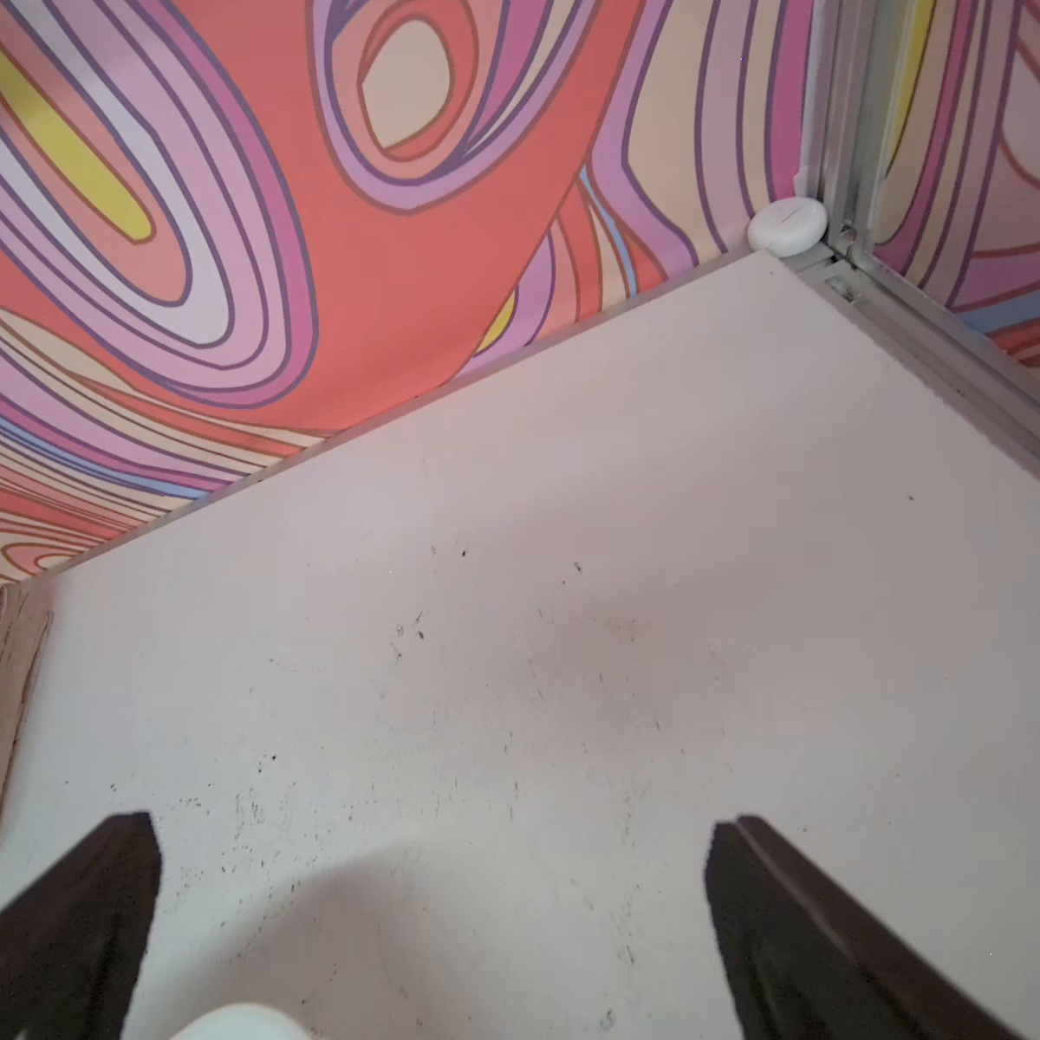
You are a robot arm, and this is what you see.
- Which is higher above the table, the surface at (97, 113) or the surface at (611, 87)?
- the surface at (97, 113)
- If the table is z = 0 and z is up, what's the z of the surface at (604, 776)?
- 0.0 cm
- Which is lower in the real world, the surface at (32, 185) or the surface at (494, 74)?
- the surface at (494, 74)
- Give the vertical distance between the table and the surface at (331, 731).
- 0.0 cm
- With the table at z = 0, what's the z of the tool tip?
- 18.1 cm
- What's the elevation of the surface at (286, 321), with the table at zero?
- 8.7 cm
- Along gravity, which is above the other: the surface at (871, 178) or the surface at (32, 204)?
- the surface at (32, 204)
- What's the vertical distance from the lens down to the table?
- 28.0 cm
